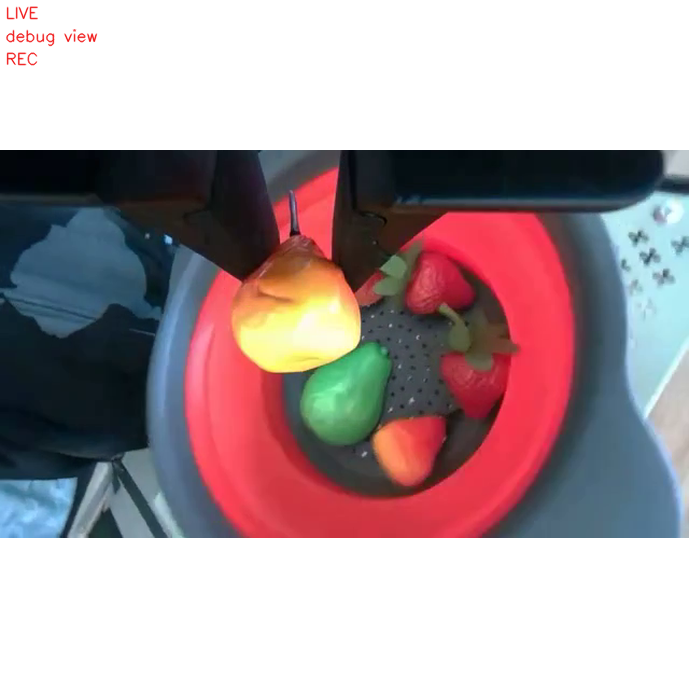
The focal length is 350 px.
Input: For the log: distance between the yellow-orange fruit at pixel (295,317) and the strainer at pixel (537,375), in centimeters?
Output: about 9 centimeters
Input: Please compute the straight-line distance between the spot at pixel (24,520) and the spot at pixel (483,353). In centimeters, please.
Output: about 245 centimeters
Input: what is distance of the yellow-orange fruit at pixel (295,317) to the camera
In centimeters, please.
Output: about 7 centimeters
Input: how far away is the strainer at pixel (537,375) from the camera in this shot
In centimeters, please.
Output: about 12 centimeters
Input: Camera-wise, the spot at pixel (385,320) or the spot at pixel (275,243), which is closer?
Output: the spot at pixel (275,243)
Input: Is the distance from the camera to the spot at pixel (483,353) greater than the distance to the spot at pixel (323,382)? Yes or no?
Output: no
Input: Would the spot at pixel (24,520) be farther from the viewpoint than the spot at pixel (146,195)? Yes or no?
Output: yes
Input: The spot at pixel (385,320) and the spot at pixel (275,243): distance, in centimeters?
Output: about 13 centimeters
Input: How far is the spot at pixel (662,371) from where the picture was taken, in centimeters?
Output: about 15 centimeters
